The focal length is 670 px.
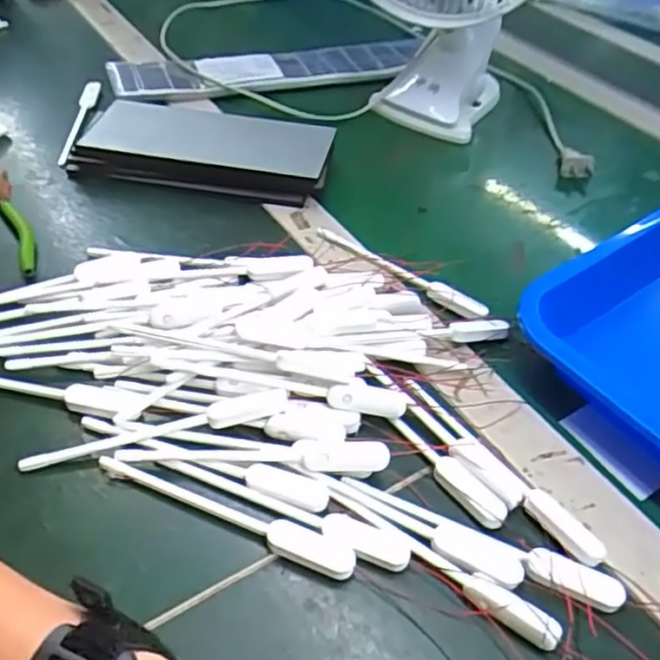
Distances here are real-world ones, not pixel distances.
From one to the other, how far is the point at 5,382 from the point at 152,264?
0.120m

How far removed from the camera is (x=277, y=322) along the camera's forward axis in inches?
15.93

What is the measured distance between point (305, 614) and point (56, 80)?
58.1 centimetres

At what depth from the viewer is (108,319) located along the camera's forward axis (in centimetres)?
41.8

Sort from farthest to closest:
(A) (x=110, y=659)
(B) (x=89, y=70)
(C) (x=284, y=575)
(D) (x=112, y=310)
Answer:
(B) (x=89, y=70), (D) (x=112, y=310), (C) (x=284, y=575), (A) (x=110, y=659)

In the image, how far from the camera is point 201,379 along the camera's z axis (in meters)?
0.385

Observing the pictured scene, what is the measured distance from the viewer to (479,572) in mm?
322

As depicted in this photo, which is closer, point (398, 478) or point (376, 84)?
point (398, 478)

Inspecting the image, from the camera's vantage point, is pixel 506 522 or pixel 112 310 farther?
pixel 112 310

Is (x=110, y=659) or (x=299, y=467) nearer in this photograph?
(x=110, y=659)

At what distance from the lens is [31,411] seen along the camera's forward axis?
0.386 meters

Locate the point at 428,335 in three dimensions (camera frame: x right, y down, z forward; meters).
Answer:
(0.062, 0.004, 0.422)

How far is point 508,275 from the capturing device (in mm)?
517

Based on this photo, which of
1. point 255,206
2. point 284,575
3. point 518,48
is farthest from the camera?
point 518,48

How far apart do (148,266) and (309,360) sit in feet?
0.472

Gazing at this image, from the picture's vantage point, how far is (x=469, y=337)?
430 mm

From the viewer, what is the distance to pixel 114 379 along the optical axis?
0.395 meters

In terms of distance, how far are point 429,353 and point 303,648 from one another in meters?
0.187

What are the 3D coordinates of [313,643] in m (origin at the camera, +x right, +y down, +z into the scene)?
(-0.007, 0.142, 0.304)

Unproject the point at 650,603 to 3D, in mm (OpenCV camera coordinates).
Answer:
(150, 128, 316)

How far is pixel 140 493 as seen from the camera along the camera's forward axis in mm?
352

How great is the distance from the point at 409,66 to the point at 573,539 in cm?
50.4

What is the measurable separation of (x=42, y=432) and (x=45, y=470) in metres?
0.026
